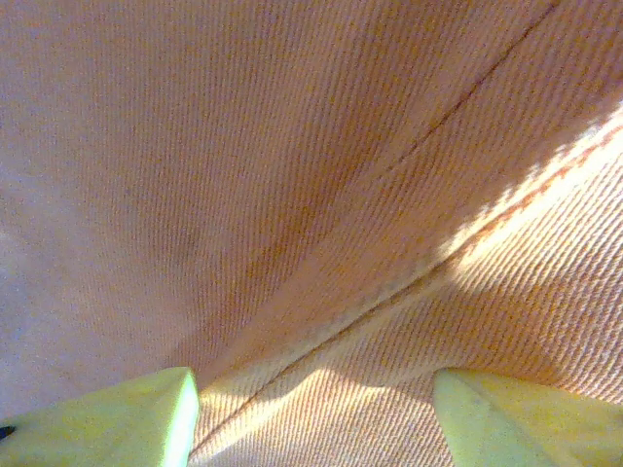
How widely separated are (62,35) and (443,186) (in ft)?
0.306

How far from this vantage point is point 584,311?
72mm

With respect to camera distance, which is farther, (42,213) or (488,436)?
(42,213)

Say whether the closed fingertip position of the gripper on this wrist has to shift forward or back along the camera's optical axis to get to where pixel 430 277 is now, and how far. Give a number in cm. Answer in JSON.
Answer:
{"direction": "back", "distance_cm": 2.0}

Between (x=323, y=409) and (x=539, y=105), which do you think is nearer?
(x=539, y=105)

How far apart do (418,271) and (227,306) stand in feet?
0.186

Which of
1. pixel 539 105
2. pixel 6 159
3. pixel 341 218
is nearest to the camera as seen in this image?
pixel 539 105

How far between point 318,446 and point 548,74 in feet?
0.338

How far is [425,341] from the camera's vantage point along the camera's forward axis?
0.272ft

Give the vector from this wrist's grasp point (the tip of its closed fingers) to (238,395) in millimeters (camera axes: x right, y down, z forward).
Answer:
(-21, 5, 4)

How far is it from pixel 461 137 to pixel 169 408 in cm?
7.9

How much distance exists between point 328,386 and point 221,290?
38mm

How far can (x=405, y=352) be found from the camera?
3.35 inches

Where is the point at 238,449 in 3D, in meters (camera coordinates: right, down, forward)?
(-0.023, 0.066, 0.114)

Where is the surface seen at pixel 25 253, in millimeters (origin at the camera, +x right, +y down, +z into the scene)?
(-99, 7, 129)

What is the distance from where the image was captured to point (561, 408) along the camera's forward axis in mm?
68

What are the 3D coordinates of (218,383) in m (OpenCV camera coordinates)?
(-0.025, 0.039, 0.098)

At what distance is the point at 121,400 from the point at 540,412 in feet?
0.257

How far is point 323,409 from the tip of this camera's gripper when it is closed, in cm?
1.0

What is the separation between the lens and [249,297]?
0.331 feet

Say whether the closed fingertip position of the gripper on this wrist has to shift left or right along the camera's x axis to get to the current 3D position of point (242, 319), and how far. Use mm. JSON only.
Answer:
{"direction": "left", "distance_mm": 21}

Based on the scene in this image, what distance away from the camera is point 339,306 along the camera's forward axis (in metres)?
0.081

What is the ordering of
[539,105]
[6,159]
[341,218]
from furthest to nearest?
[6,159], [341,218], [539,105]

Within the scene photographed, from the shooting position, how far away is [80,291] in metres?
0.127

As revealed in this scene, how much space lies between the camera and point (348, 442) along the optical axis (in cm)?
10.2

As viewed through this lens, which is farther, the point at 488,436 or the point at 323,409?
the point at 323,409

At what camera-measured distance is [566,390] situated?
77mm
